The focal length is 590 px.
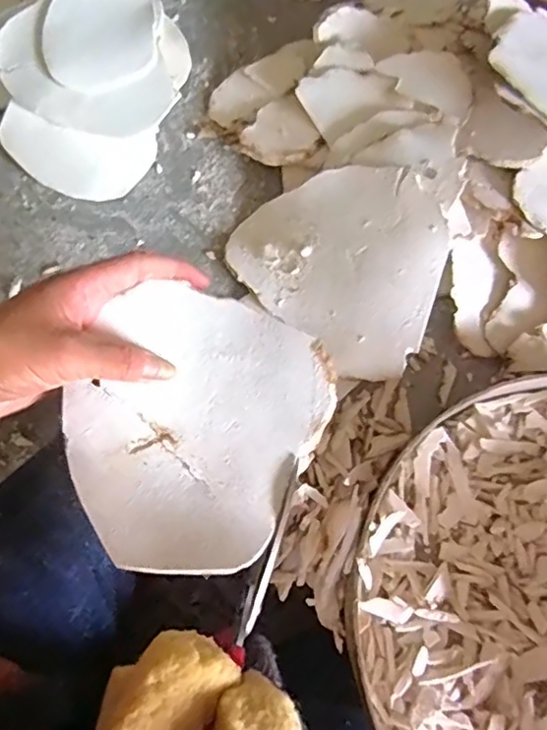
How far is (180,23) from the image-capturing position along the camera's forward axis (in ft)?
1.91

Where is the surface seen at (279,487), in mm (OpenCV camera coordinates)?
(3, 65, 313)

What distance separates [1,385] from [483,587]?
30.4 centimetres

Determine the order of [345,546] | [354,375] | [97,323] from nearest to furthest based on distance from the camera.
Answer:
[97,323] < [345,546] < [354,375]

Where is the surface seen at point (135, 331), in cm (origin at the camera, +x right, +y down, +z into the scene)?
(-7.9, -1.9, 33.4)

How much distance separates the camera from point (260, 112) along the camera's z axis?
20.34 inches

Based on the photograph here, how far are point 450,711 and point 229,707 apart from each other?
161 mm

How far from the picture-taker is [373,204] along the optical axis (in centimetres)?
44.9

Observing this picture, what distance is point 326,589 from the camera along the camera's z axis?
1.202 ft

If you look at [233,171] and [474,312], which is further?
[233,171]

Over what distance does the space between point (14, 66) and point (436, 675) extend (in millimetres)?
565

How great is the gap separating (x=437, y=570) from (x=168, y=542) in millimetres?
181

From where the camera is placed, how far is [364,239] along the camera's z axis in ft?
1.46

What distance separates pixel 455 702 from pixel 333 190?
35.9 centimetres

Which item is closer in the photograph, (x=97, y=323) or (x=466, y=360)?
(x=97, y=323)

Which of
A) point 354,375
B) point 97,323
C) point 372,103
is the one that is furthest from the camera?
point 372,103

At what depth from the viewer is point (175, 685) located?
23.3 cm

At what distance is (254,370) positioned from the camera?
326mm

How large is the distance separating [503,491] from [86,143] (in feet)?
1.39

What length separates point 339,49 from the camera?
502mm

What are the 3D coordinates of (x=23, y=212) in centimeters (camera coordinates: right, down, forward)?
(-21.1, -12.9, 49.4)

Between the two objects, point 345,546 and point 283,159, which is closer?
point 345,546

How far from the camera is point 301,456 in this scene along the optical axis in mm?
317
